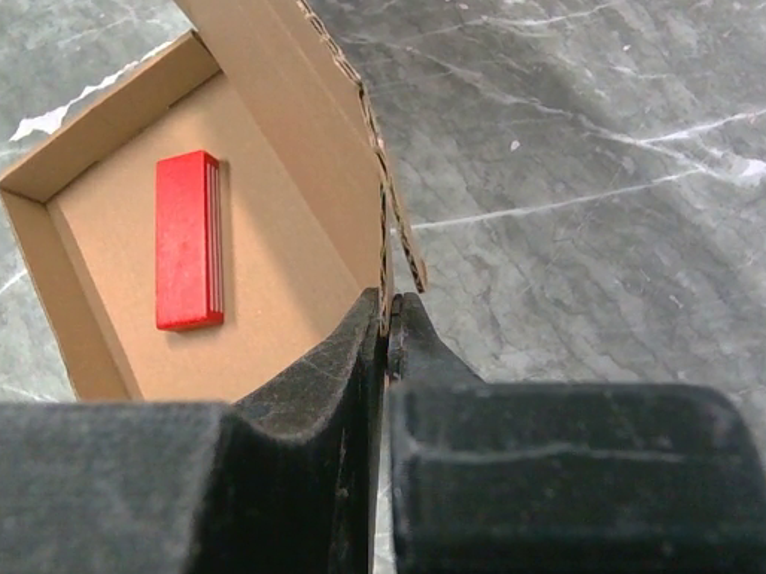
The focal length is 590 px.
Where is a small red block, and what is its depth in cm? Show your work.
Pixel: (190, 301)
Edges: (184, 156), (190, 329)
Apparent size = sqrt((190 - 184)^2 + (329 - 156)^2) = 173 px
True size: about 8.6 cm
Distance from the camera = focal length * true size / apparent size = 590 * 8.6 / 173 = 29.3 cm
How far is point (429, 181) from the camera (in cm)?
29.3
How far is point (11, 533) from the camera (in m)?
0.030
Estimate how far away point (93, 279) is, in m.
0.304
